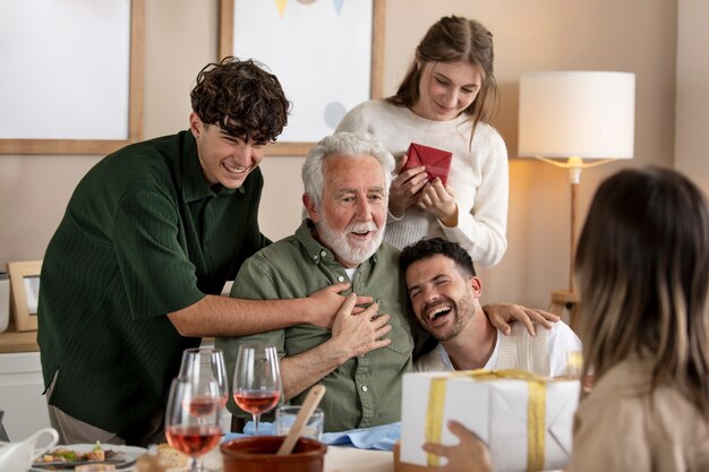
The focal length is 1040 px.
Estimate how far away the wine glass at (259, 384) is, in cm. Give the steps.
Edges: (256, 345), (256, 434)
Actual span ~ 16.9 cm
Span in pixels = 434 - 345 = 89 px
Depth = focal length * actual span / span in pixels = 1040 * 16.9 / 89 = 197.5 cm
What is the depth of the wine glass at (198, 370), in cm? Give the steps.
Edges: (221, 351), (221, 406)
Actual span ~ 9.9 cm
Span in pixels = 406 - 351 = 55 px
Depth = focal length * actual span / span in pixels = 1040 * 9.9 / 55 = 187.2 cm
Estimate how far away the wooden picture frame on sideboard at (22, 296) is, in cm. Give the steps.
Edges: (24, 261), (24, 331)
Actual span ~ 25.7 cm
Span in pixels = 331 - 261 = 70 px
Depth = focal length * actual span / span in pixels = 1040 * 25.7 / 70 = 381.8 cm
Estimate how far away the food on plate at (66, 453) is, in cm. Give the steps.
Edges: (37, 458), (105, 456)
Actual span ~ 12.9 cm
Span in pixels = sqrt((105 - 37)**2 + (458 - 456)**2) = 68 px
Depth = focal length * actual span / span in pixels = 1040 * 12.9 / 68 = 197.3 cm
